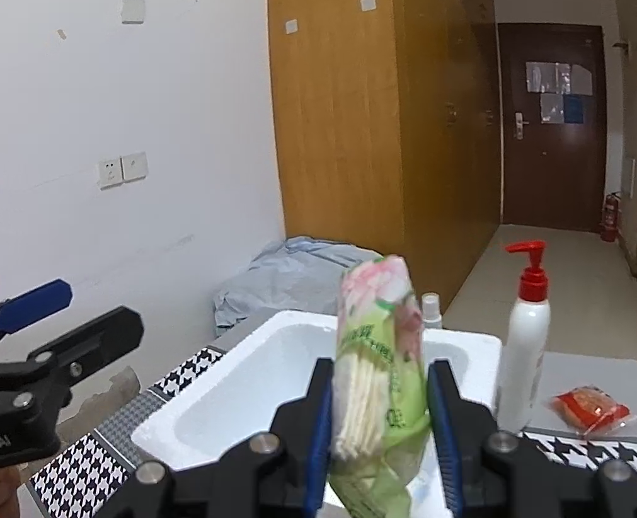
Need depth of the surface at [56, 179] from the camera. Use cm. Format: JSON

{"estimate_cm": 89.8}

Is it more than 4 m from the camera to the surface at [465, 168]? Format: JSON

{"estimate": false}

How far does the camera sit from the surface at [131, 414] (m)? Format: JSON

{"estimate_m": 0.441}

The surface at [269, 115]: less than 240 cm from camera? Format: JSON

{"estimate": true}

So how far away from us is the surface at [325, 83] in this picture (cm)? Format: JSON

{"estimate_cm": 142.3}

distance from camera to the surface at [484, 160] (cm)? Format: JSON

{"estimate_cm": 264.4}

